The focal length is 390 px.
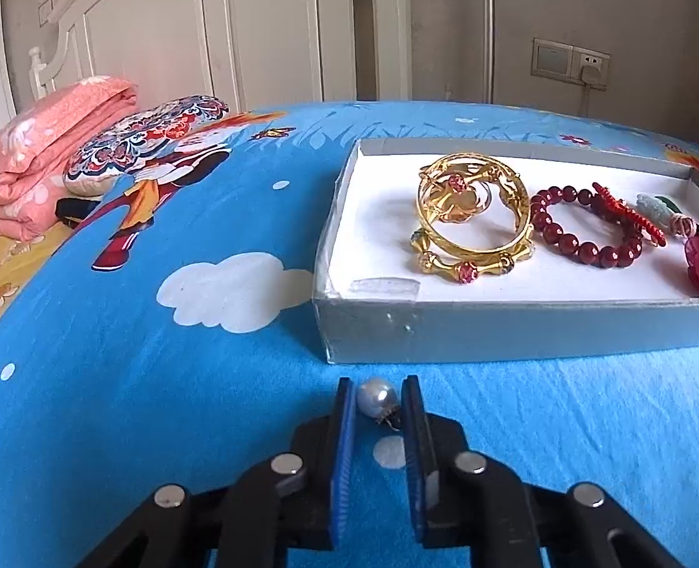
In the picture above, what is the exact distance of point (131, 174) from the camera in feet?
1.154

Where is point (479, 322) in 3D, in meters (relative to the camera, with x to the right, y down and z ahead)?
(0.044, 0.013, 0.125)

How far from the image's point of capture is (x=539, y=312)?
0.119 m

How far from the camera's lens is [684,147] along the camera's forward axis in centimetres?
38.8

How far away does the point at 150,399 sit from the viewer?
0.457ft

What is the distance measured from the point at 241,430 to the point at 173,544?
0.245ft

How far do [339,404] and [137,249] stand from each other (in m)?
0.202

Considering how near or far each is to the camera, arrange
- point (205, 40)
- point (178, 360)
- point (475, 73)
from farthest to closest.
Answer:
1. point (205, 40)
2. point (475, 73)
3. point (178, 360)

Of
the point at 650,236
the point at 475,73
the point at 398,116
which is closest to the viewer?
the point at 650,236

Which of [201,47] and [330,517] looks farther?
[201,47]

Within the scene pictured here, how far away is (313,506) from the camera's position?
6.8 cm

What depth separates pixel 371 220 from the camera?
0.219 m

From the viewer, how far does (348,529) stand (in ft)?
0.317

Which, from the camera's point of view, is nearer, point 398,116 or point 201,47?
point 398,116

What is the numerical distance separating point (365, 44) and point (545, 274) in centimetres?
77.2

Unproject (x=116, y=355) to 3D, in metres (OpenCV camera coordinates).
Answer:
(-0.113, 0.033, 0.160)

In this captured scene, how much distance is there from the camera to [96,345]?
0.544 feet

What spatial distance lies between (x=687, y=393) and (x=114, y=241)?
358 millimetres

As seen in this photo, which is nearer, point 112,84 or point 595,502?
point 595,502

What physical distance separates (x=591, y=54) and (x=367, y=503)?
0.903 metres

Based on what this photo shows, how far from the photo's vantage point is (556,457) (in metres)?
0.105

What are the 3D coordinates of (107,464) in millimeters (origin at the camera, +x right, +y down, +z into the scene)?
(-95, 67, 115)

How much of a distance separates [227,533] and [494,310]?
4.00 inches
